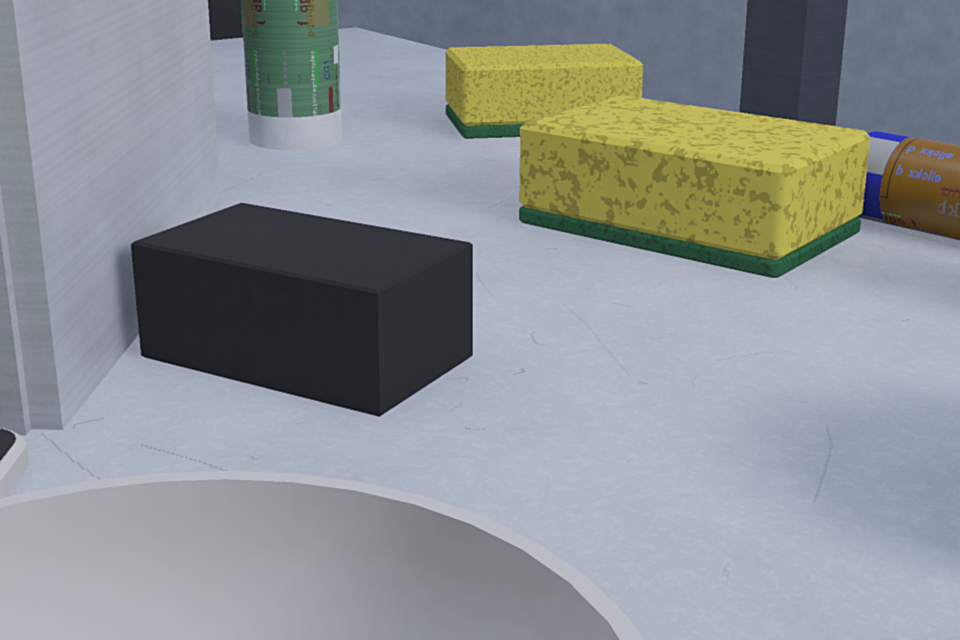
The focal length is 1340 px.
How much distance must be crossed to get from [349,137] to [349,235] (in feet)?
0.90

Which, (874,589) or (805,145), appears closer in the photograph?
(874,589)

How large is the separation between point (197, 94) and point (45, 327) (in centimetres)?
15.3

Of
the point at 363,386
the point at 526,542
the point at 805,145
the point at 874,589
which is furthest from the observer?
the point at 805,145

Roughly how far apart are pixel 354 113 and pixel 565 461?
40.4 cm

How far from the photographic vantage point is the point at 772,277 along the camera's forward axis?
1.448ft

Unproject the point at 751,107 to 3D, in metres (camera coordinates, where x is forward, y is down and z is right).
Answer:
(1.941, -0.309, 0.394)

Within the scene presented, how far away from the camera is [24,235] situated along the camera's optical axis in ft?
1.02

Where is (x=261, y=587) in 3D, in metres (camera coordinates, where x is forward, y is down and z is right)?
(0.217, 0.043, -0.036)

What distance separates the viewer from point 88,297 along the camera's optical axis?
347mm

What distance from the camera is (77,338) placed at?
1.112 ft

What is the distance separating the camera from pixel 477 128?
629 millimetres

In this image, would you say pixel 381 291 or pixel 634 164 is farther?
pixel 634 164

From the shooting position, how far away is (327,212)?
51.3cm

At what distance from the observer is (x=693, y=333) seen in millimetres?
394

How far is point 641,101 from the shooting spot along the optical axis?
1.723 ft

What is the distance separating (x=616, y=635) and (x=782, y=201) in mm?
279

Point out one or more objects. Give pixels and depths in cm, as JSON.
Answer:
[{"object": "box", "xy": [306, 304], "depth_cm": 33.7}]
